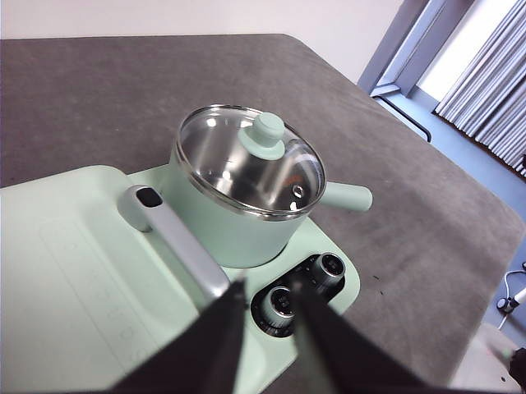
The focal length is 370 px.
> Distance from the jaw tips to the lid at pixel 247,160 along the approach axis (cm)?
23.9
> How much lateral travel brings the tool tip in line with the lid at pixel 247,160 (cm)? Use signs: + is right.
-2.1
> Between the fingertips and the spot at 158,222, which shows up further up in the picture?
the spot at 158,222
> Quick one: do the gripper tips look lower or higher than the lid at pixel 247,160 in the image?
lower
